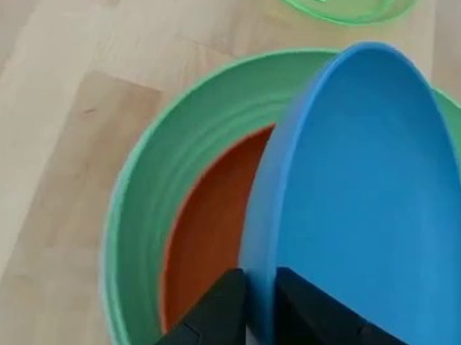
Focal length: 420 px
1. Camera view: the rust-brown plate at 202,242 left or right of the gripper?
left
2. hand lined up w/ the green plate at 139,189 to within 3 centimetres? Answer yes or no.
no
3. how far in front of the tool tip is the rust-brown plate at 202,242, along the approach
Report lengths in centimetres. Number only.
10.1
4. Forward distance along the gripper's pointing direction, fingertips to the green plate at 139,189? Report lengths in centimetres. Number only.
9.9
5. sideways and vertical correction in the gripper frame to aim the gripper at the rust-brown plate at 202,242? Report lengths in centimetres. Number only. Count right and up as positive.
[-1.8, -2.8]
